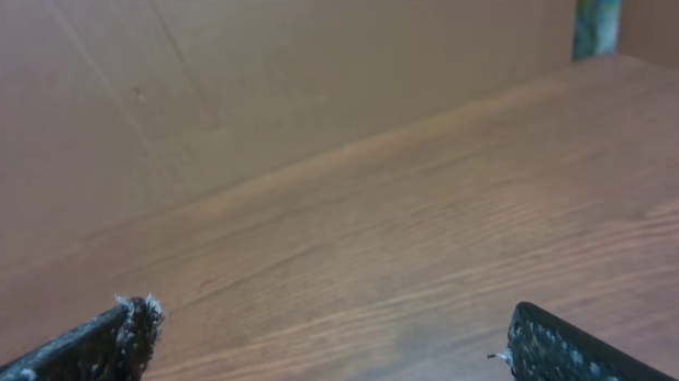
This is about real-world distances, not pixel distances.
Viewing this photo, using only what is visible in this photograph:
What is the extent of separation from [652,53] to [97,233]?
109.5cm

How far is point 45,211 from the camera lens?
70.1 cm

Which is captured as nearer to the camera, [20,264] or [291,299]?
[291,299]

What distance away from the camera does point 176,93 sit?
0.613m

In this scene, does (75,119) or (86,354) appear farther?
(75,119)

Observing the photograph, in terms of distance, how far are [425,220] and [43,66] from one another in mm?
641

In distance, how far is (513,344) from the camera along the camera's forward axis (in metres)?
0.095

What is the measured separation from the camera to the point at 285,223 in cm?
55.9

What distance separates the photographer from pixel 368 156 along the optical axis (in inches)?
25.08

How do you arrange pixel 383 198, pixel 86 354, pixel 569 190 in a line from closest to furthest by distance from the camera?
pixel 86 354 → pixel 569 190 → pixel 383 198

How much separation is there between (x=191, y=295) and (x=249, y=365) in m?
0.165

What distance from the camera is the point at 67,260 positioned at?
2.266ft

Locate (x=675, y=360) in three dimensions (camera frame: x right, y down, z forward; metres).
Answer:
(0.251, 0.127, 0.267)

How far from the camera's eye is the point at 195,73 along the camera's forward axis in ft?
1.967

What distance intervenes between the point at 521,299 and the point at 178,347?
389mm

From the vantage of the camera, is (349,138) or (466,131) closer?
(466,131)

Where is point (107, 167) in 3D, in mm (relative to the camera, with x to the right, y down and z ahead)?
(-441, -44, 668)

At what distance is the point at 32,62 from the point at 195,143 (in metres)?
0.268

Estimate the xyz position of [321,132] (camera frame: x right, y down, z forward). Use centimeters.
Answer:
(-3.5, -11.3, 69.0)

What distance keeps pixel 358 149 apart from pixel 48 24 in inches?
20.78

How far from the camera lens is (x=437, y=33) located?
2.025ft

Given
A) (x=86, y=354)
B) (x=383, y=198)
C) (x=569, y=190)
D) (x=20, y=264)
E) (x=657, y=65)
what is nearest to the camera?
(x=86, y=354)

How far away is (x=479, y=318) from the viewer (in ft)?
1.114
